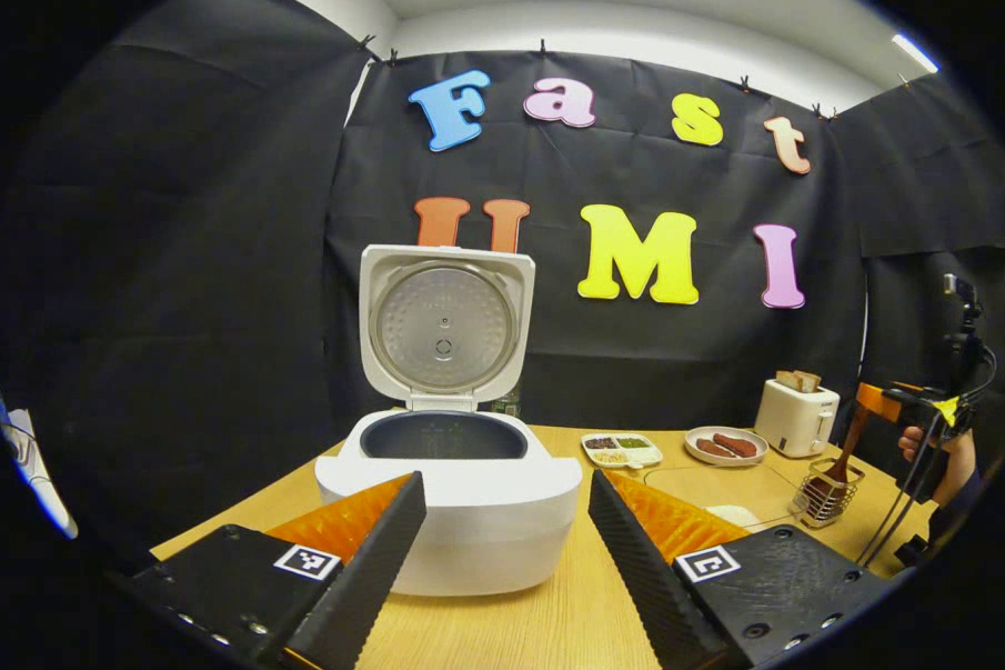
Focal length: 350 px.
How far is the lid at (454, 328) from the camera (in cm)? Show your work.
True size ~ 22.1 cm
Edge pixels: (360, 326), (526, 331)
Apparent size = sqrt((526 - 360)**2 + (331 - 326)**2) = 166 px
Distance = focal length * true size / apparent size = 350 * 22.1 / 166 = 46.6 cm
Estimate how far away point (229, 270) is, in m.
0.578
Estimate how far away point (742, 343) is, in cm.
84.9
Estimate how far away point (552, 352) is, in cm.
88.5
